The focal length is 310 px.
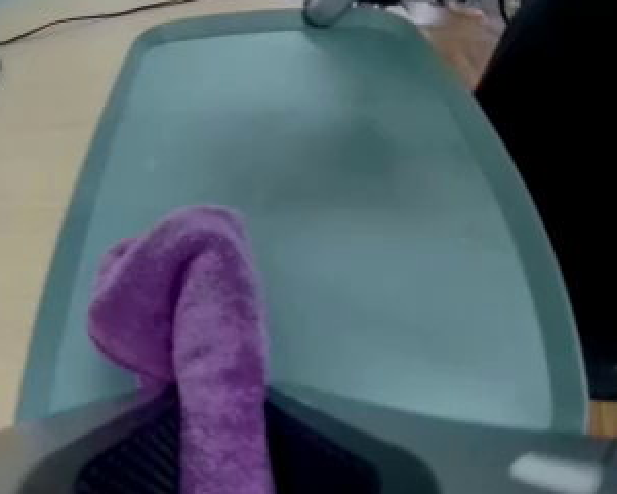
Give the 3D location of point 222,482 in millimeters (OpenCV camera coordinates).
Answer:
(-22, 77, 85)

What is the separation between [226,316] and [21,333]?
0.355 ft

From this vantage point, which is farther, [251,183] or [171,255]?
[251,183]

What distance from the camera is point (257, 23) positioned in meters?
0.237

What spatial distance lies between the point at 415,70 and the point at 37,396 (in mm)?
317

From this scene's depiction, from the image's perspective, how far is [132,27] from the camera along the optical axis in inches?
9.42

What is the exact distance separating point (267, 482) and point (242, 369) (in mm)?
41

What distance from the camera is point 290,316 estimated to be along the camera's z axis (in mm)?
135

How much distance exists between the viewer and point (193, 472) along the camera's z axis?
0.086 metres

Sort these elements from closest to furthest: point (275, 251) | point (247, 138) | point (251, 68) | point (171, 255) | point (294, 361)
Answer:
point (171, 255) < point (294, 361) < point (275, 251) < point (247, 138) < point (251, 68)

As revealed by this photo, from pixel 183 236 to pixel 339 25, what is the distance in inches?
10.07

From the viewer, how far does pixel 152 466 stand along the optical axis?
0.244 feet

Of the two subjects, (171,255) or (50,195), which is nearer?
(171,255)

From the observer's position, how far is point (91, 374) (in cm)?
10.5

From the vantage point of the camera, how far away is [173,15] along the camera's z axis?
0.833 ft

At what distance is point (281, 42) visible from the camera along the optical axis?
231mm

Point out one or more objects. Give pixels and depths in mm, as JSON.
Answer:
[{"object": "cloth", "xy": [197, 328], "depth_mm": 100}, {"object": "tray", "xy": [351, 203], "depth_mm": 166}]

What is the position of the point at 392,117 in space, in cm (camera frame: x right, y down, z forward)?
(5.8, -8.2, 20.0)
